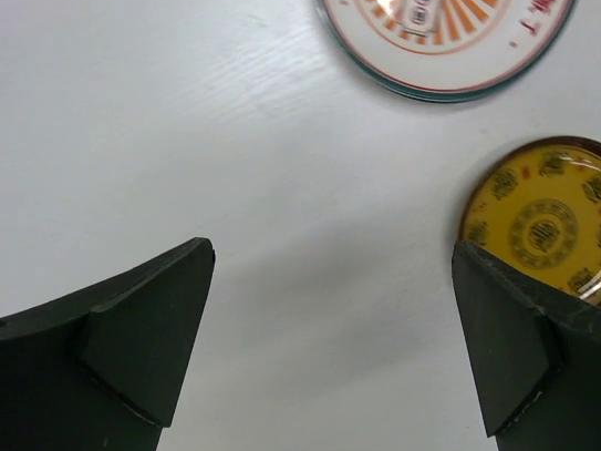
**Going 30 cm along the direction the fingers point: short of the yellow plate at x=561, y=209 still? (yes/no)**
no

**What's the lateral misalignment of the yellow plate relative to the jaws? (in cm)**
right 16.7

